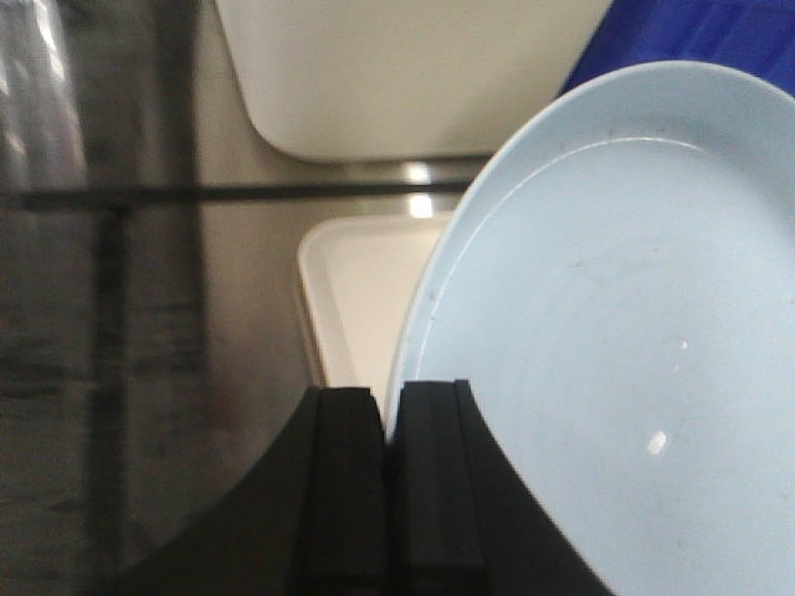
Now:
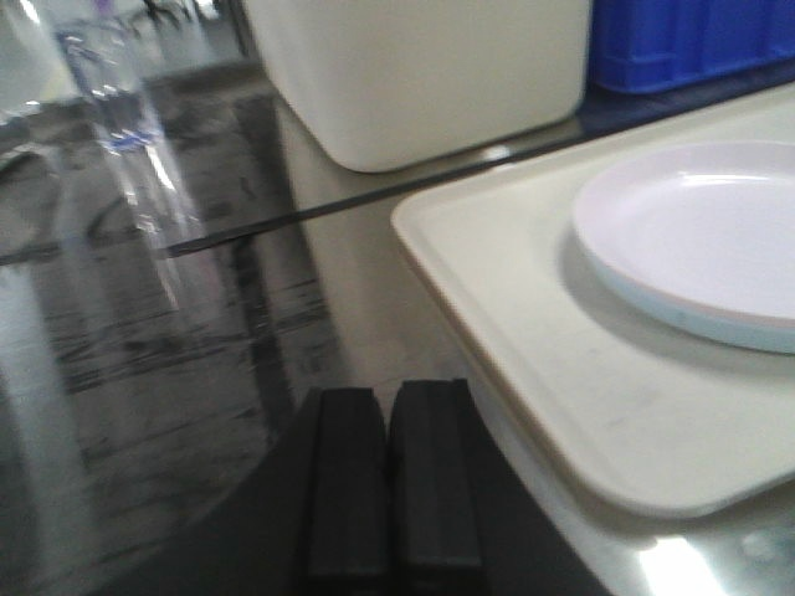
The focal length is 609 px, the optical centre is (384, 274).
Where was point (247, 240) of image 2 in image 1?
[123, 215]
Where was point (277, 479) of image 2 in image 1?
on the gripper
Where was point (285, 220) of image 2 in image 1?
[175, 196]
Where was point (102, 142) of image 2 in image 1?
out of view
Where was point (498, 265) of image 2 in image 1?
[396, 350]
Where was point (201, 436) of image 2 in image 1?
[5, 524]
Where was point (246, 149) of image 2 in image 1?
[152, 56]
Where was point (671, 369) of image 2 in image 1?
hidden
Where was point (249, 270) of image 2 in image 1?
[115, 265]
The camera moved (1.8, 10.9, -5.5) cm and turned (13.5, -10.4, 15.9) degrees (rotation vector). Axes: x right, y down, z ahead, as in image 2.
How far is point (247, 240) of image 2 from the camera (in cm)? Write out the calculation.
Same point in image 1: (123, 215)
Lens distortion: small
Corrected for the turn = (123, 215) rotated by (-13.5, 10.4, -15.9) degrees = (255, 413)
Shift in y = 413 − 240 = 173 px
Pixels from centre = 413 − 274 = 139 px
Depth = (focal length × move down − pixels from centre × move ahead) / shift = (609 × 10.9 − 139 × (-5.5)) / 173 = (6638.1 − (-764.5)) / 173 = 7402.6 / 173 = 42.8 cm
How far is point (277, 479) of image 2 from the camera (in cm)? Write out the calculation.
Same point in image 1: it moves with the camera, so can't triangulate
Estimated depth ≈ 8.4 cm
